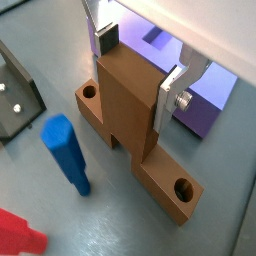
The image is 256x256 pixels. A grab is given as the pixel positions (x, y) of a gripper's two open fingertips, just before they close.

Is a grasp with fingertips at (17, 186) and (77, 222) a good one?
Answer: No

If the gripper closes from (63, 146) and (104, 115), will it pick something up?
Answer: No

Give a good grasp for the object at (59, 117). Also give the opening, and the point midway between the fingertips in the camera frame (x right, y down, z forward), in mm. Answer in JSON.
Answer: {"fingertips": [[44, 175], [90, 137]], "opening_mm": 44, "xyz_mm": [-48, 18, 134]}

